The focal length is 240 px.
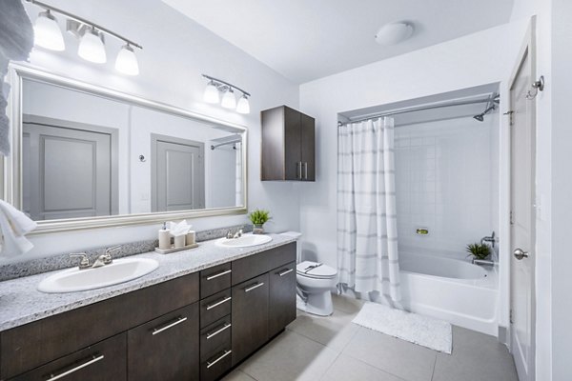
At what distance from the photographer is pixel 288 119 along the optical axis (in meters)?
2.54

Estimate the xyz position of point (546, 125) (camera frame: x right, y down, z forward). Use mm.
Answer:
(1155, -289, 1078)

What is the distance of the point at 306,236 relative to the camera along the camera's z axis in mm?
3213

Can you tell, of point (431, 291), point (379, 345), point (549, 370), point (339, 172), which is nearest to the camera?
point (549, 370)

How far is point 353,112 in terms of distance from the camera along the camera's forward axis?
296cm

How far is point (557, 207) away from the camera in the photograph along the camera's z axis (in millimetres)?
1004

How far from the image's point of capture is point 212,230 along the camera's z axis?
2.12 m

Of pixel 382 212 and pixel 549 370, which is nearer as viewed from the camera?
pixel 549 370

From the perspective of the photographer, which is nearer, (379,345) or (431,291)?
(379,345)

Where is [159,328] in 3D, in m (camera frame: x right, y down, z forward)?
(-0.64, 0.70, 1.24)

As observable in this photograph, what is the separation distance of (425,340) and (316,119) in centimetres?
255

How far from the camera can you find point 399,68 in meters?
2.54

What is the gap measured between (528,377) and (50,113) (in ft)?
9.90

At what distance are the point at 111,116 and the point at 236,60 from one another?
1.32 meters

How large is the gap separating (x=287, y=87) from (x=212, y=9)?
1316mm

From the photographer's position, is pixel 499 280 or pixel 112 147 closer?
pixel 112 147

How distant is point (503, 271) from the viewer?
2029mm

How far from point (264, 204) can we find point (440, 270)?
2419mm

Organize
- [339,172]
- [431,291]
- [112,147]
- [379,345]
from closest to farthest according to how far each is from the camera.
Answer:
[112,147] → [379,345] → [431,291] → [339,172]

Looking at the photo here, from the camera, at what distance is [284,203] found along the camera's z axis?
296 cm

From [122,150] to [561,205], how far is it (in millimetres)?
2293

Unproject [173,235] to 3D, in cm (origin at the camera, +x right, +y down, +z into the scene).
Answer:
(-79, 32, 172)

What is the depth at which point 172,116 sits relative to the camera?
6.16 feet
